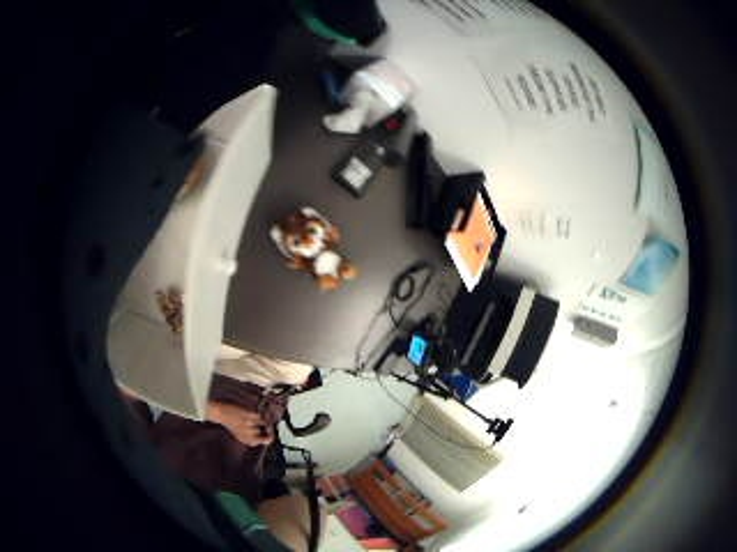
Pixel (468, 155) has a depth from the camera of 17.0 inches.
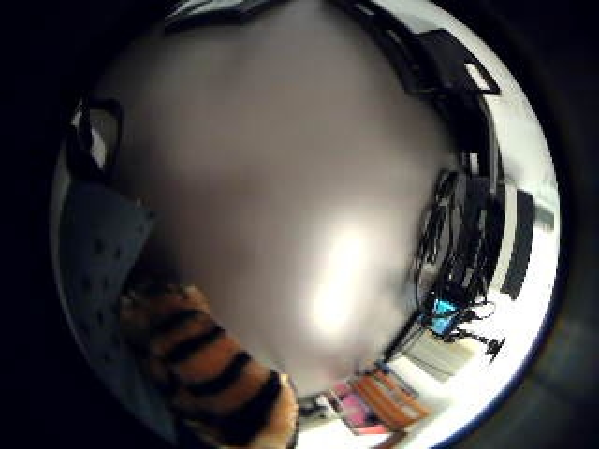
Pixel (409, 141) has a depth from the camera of 5.0 inches.
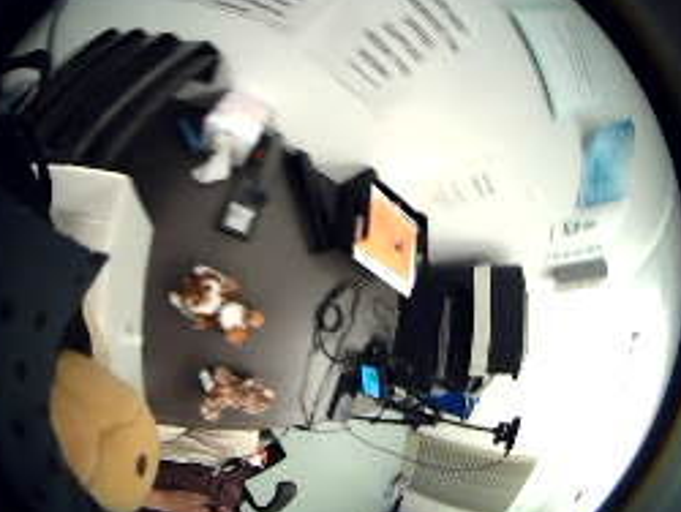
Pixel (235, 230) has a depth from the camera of 16.3 inches.
